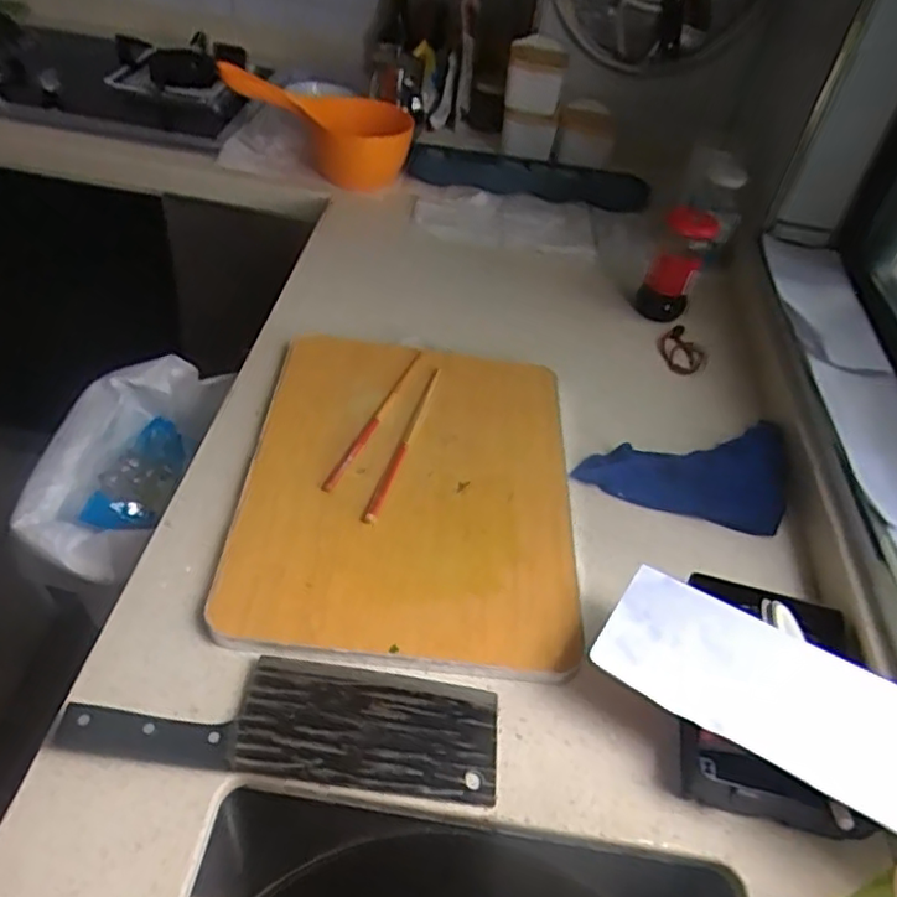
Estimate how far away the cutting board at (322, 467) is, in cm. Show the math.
Edges: (207, 590), (580, 590)
Real size ~ 34.8 cm
Size in the image = 580 - 207 = 373 px
Focal length ~ 750 px
Distance = focal length * real size / size in the image = 750 * 34.8 / 373 = 70.0 cm
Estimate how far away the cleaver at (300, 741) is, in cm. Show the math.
Edges: (67, 707), (495, 763)
Real size ~ 30.5 cm
Size in the image = sqrt((495 - 67)**2 + (763 - 707)**2) = 432 px
Distance = focal length * real size / size in the image = 750 * 30.5 / 432 = 53.0 cm
